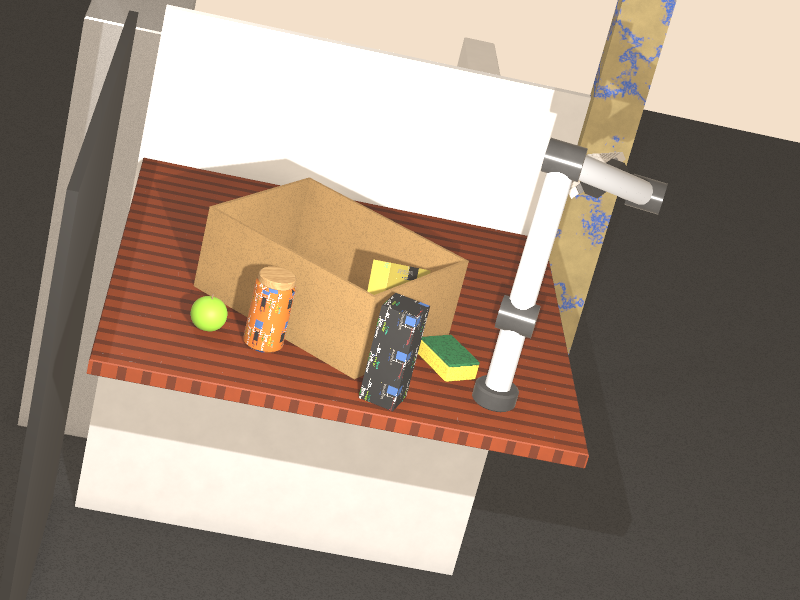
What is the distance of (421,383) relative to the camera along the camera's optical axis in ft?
11.594

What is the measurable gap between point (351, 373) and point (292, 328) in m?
0.149

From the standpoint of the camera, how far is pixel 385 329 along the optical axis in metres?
3.363

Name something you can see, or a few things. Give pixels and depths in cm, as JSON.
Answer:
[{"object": "box", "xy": [394, 351], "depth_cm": 337.2}, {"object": "sponge", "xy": [448, 358], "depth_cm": 356.5}]

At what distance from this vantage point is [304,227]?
386.3cm

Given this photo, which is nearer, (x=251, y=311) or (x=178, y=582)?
(x=251, y=311)

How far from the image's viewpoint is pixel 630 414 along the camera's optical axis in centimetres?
562.3

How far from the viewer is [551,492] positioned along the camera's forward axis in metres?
5.121

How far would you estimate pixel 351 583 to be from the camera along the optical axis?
453.5 cm

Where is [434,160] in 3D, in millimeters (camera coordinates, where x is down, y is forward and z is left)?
(-303, 4177, -75)

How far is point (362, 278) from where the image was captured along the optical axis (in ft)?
12.483

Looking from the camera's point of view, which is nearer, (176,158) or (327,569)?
(176,158)

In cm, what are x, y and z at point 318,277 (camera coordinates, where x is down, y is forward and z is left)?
(-4.1, 348.3, 14.8)

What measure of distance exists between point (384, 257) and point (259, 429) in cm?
86.1

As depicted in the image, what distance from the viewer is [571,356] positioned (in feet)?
19.273

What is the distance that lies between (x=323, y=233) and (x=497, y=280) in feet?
1.340

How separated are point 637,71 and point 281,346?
1902 mm

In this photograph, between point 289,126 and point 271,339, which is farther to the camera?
point 289,126
